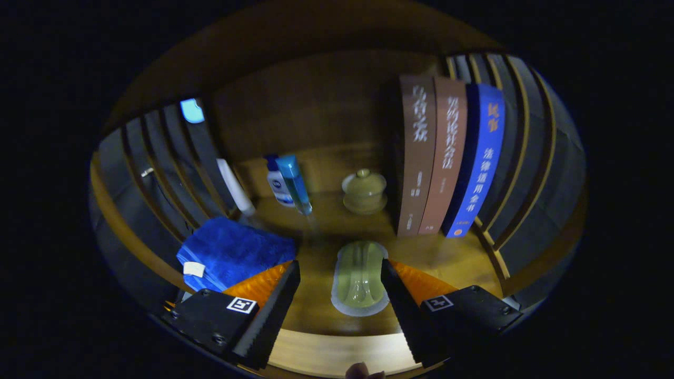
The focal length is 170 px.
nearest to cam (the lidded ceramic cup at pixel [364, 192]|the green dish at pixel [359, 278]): The green dish
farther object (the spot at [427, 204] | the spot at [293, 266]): The spot at [427, 204]
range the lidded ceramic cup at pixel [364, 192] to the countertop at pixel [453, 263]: 8 in
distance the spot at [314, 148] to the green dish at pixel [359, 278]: 11 in
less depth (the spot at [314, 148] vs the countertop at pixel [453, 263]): The countertop at pixel [453, 263]
